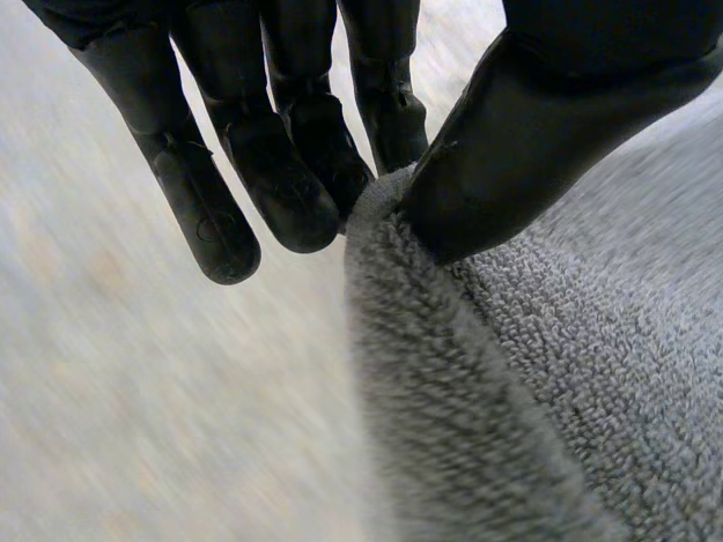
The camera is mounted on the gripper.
Depth-wise, of pixel (296, 433) and pixel (82, 413), the nearer is pixel (82, 413).
The actual distance between pixel (265, 477) and pixel (296, 433) is close to 0.056m.
The segment joining pixel (82, 413) and pixel (126, 355) has a length of 0.066m.
In camera coordinates, pixel (126, 355) has a depth of 0.464m.
From the viewpoint of this photo, pixel (265, 477) is 0.496m away.
